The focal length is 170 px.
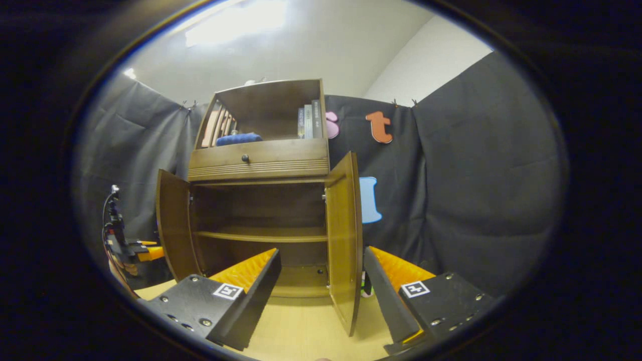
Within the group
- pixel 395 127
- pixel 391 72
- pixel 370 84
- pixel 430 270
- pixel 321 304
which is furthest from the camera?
pixel 370 84

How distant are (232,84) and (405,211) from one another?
2.786 meters

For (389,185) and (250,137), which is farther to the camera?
(389,185)

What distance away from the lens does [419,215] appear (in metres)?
0.925

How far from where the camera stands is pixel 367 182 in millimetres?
945

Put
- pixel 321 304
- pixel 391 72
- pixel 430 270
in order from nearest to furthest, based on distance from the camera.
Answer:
pixel 321 304 < pixel 430 270 < pixel 391 72

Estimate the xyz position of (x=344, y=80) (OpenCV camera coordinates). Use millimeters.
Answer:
(345, -1768, 1927)

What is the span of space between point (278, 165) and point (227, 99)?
2.207 ft

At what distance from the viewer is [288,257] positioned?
0.818 meters

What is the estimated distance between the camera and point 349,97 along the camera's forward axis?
3.520 ft

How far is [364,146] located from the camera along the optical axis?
100.0 cm

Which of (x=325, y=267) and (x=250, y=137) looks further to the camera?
(x=325, y=267)

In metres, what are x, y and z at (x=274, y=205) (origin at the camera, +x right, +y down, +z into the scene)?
(-0.256, 0.133, 0.837)

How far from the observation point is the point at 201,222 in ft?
1.739

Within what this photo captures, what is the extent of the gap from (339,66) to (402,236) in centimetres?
236.9

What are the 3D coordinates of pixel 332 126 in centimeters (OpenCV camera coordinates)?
(7.3, -43.7, 100.0)

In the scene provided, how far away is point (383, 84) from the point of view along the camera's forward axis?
1.656 metres

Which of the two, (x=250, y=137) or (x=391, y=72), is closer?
(x=250, y=137)

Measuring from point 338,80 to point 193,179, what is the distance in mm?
2383

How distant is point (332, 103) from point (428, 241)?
131.3 cm

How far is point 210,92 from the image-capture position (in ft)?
5.439

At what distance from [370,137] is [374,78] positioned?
5.644ft

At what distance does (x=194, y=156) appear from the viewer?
0.492 m
